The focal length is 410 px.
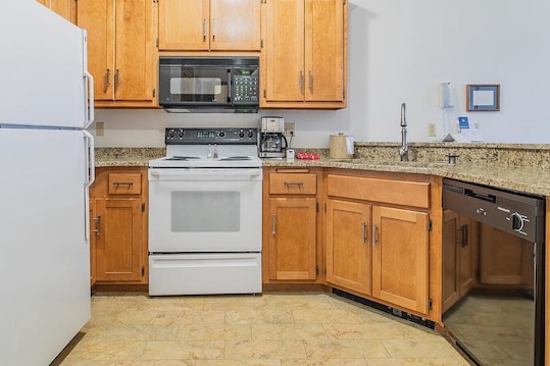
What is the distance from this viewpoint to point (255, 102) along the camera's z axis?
297 centimetres

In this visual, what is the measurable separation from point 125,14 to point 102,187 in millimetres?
1263

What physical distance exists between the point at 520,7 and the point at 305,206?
2.49 meters

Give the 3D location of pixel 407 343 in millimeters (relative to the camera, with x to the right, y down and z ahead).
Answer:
(681, 822, 2116)

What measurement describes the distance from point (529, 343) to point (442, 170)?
897 mm

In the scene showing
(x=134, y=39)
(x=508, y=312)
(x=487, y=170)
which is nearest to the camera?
(x=508, y=312)

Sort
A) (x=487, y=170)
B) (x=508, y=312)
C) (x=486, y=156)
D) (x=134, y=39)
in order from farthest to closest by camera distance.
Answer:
(x=134, y=39) > (x=486, y=156) > (x=487, y=170) > (x=508, y=312)

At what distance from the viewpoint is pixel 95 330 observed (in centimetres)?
223

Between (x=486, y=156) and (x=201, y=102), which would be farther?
(x=201, y=102)

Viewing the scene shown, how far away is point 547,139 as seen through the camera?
339 cm

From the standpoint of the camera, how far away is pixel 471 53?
10.9 ft

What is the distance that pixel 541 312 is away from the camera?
1.39 m

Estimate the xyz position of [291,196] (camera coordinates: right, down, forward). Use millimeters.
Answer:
(111, 89, 2784)

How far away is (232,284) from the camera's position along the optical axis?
2.75 meters

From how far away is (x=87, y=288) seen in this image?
214 centimetres

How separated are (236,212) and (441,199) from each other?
1.29 m

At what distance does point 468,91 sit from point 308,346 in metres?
2.46

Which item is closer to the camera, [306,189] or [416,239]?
[416,239]

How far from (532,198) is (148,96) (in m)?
2.49

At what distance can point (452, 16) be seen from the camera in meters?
3.31

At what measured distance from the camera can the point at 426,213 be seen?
220cm

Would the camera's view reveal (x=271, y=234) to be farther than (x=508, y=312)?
Yes

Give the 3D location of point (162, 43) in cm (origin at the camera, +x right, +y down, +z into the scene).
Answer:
(-82, -102, 292)
